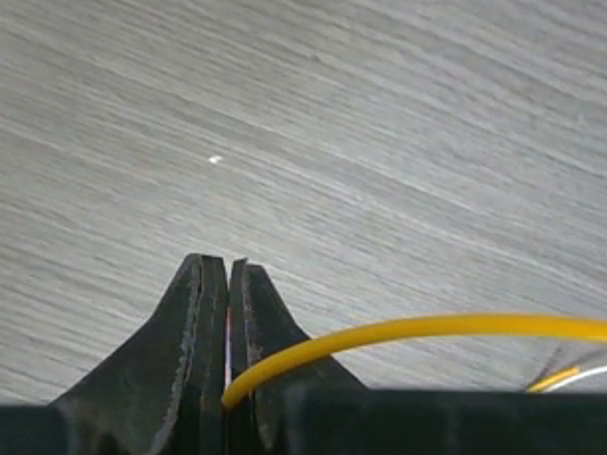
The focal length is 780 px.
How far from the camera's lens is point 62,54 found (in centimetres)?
22.2

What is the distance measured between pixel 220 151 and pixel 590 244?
0.126 m

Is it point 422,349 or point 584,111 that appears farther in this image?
point 422,349

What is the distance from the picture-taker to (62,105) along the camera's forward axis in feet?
0.747

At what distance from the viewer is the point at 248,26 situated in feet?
0.738

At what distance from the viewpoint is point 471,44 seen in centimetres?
23.4

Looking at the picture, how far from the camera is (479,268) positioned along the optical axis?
0.263 m

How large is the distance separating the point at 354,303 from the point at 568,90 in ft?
0.313

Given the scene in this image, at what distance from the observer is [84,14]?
21.8 cm

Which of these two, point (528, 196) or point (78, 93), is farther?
point (528, 196)

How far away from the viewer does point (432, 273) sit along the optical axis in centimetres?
26.2

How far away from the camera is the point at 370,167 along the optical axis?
24.5 cm

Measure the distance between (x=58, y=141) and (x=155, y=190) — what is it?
3.3 cm

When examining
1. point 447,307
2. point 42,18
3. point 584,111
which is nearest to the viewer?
point 42,18

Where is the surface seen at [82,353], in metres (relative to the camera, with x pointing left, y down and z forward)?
(0.075, 0.042, 0.260)

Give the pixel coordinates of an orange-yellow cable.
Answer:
[497,325]

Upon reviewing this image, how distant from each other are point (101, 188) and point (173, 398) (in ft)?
0.558

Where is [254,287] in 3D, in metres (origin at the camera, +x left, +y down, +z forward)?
(0.008, 0.009, 0.121)
